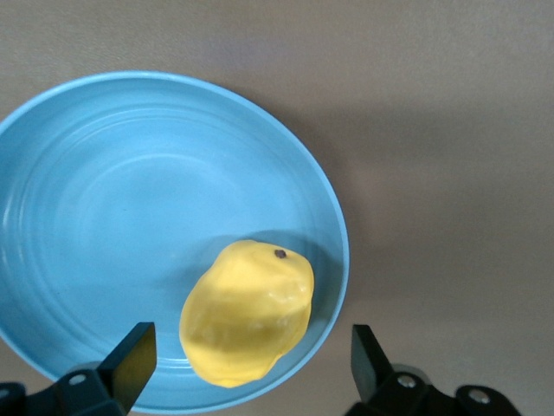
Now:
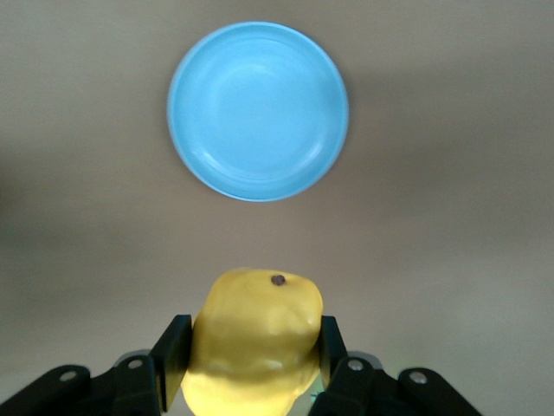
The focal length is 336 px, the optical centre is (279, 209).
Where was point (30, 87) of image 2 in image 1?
out of view
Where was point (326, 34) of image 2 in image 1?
[310, 104]
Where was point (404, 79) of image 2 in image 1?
[463, 196]
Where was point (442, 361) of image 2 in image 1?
out of view
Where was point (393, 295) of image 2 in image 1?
out of view
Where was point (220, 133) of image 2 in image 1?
[90, 282]
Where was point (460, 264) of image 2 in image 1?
out of view
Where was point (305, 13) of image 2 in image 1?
[267, 61]
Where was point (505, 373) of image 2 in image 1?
out of view
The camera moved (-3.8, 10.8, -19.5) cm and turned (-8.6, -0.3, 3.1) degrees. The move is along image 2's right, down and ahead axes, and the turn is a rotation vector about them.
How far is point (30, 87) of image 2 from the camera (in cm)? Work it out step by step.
Match in image 1: out of view, so can't triangulate
Depth by eye ≈ 36.3 cm
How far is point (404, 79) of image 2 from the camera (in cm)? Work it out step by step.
Match in image 1: (463, 196)
Lens distortion: small
Corrected for the turn = (463, 196) rotated by (8.6, 0.3, -3.1) degrees = (467, 134)
Shift in x = 467 - 404 = 63 px
Pixels from centre = 467 - 279 = 188 px
Depth = (focal length * move right - pixels from centre * move ahead) / shift = (336 * (-3.8) - 188 * (-19.5)) / 63 = (-1276.8 - (-3666)) / 63 = 2389.2 / 63 = 37.9 cm
